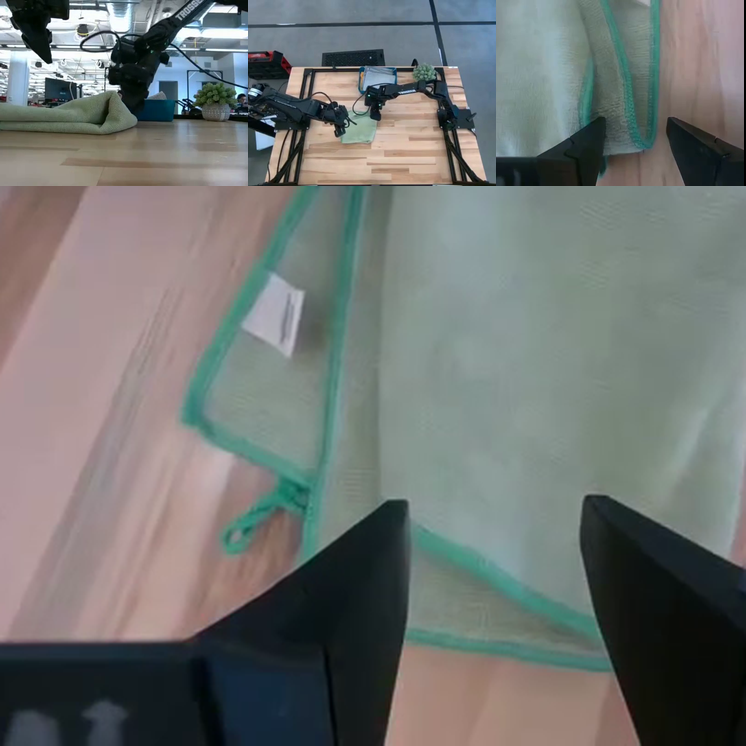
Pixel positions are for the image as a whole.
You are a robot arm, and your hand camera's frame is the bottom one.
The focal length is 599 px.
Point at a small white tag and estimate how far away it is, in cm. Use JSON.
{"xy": [277, 315], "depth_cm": 23.6}
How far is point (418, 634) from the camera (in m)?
0.23
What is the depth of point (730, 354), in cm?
24.9
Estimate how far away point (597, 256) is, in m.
0.25
